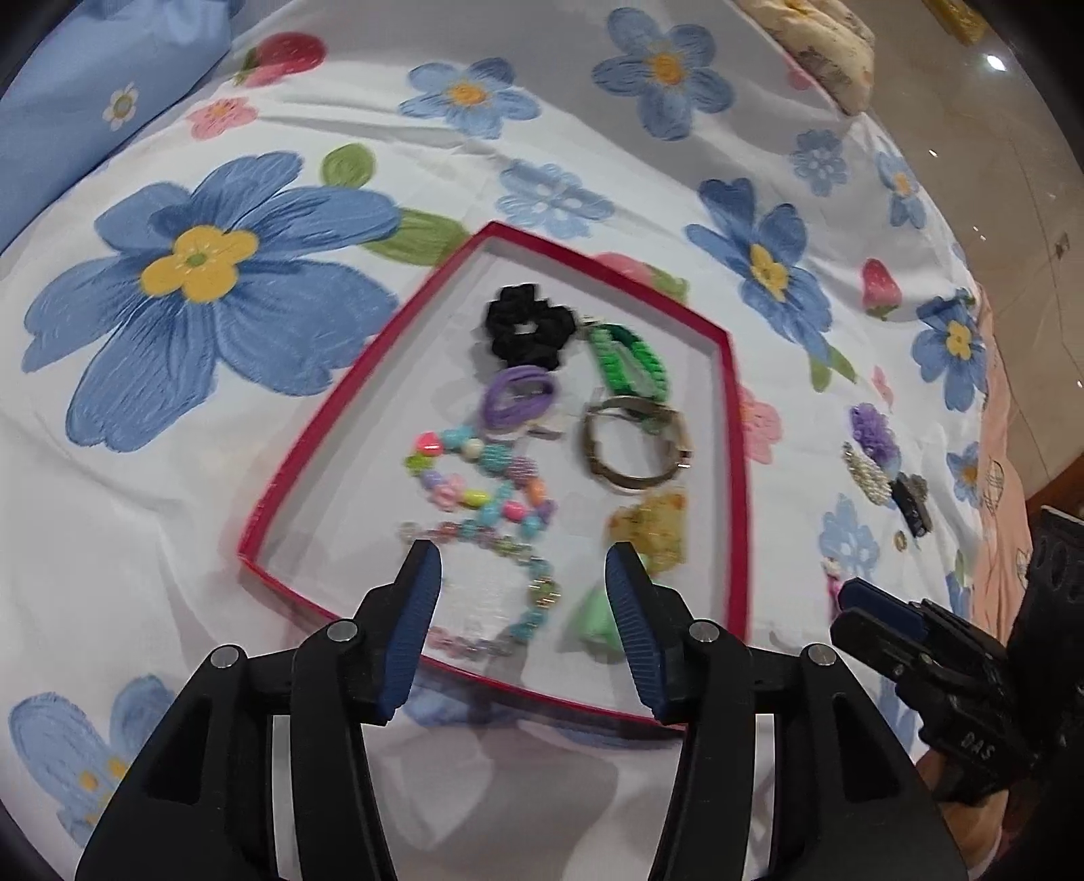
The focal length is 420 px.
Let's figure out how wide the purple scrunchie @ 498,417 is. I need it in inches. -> Approximately 1.1 inches.
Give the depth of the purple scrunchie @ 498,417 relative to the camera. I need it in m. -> Somewhere near 0.203 metres.
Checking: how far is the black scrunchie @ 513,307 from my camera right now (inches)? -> Looks like 9.6 inches.
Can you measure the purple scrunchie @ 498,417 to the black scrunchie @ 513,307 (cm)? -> Straight line: 8.2 centimetres.
